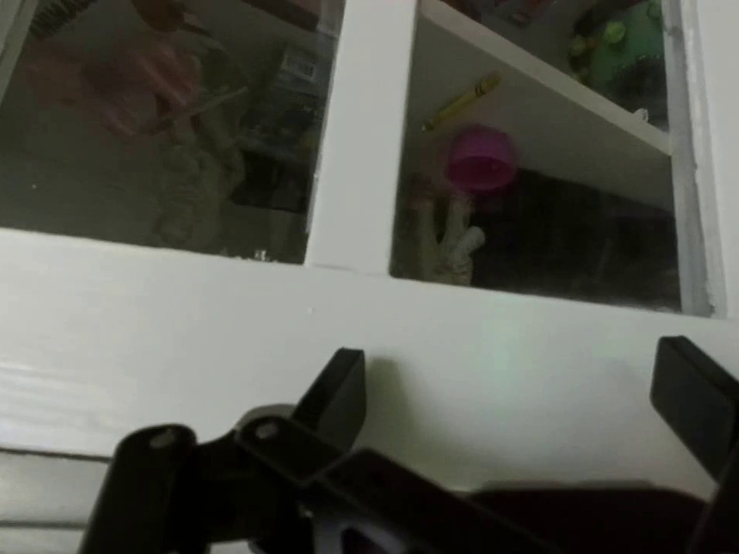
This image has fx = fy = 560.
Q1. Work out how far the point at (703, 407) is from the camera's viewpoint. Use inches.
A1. 5.2 in

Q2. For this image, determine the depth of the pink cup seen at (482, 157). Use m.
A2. 0.474 m

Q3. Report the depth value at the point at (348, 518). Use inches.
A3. 3.6 in

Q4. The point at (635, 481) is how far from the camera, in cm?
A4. 16.0 cm

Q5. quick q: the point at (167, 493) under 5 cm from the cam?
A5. no

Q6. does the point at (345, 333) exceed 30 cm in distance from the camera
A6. no

